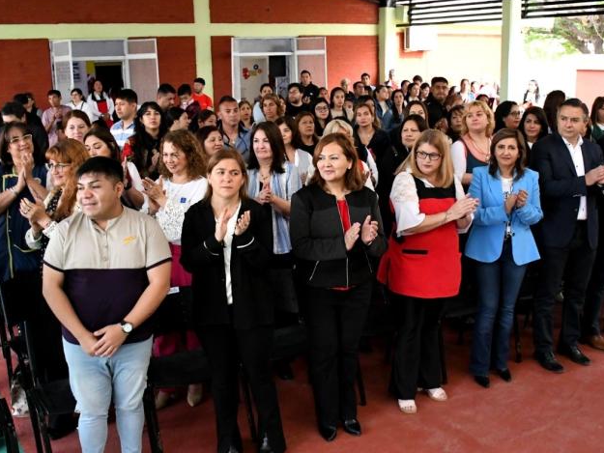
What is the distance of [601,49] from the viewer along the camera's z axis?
2696 centimetres

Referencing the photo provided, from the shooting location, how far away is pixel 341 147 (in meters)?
3.59

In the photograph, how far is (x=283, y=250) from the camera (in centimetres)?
441

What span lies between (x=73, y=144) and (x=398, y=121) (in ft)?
22.1

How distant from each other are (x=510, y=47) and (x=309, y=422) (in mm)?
10482

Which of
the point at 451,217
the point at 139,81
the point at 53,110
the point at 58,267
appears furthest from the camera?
the point at 139,81

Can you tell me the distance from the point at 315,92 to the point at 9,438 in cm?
995

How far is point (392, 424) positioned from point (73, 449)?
1723mm

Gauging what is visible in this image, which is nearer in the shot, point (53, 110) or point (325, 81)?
point (53, 110)

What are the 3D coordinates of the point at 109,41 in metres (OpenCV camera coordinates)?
(-3.71, -3.58, 13.86)

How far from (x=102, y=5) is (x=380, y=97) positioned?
18.9 feet

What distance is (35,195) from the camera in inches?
163

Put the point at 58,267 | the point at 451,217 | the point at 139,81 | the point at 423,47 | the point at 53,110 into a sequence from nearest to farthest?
the point at 58,267
the point at 451,217
the point at 53,110
the point at 139,81
the point at 423,47

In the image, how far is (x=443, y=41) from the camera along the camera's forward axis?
1873cm

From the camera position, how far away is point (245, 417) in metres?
4.19

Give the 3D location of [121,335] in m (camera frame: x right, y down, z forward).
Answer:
(-0.77, 0.47, 3.07)

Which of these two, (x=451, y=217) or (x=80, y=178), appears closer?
(x=80, y=178)

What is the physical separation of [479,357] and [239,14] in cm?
1220

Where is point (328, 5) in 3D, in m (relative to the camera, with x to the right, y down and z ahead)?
(0.60, -5.03, 16.19)

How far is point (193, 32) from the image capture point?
1469 centimetres

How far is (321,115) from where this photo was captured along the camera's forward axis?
8.10m

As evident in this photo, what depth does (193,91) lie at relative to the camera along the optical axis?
13.9 m

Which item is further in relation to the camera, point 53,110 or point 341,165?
point 53,110
